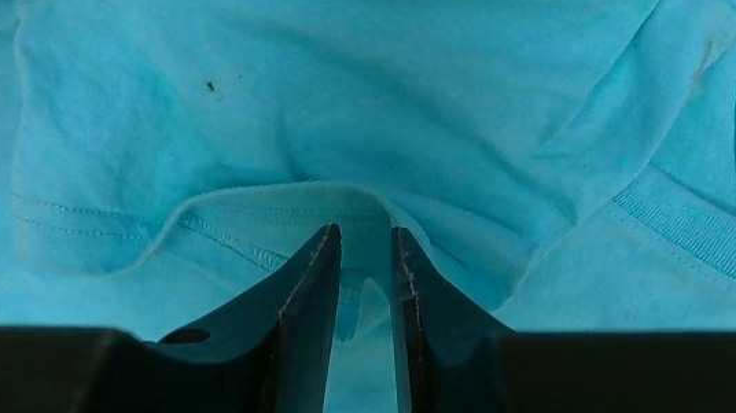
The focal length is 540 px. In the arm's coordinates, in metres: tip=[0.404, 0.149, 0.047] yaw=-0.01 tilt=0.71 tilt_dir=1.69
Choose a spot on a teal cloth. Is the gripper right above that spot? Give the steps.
Teal cloth: at (521, 55)
Spot straight below the gripper: (371, 226)
Offset right in the image ≈ 0.042 m
Offset up in the image ≈ 0.050 m
Image right, in the arm's axes = (cos(yaw), sin(yaw)) = (cos(-0.01), sin(-0.01)) = (1.000, -0.010)
Image up, in the arm's axes = (-sin(yaw), cos(yaw)) = (0.010, 1.000)
Move = offset right × image right + offset up × image up = 0.042 × (1.000, -0.010) + 0.050 × (0.010, 1.000) = (0.043, 0.050) m
Goal = tip + move = (0.404, 0.149) + (0.043, 0.050) = (0.447, 0.199) m
Length of the move = √(0.043² + 0.050²) = 0.066 m
Lined up (within 0.02 m)? 0.066 ≥ 0.02, so no
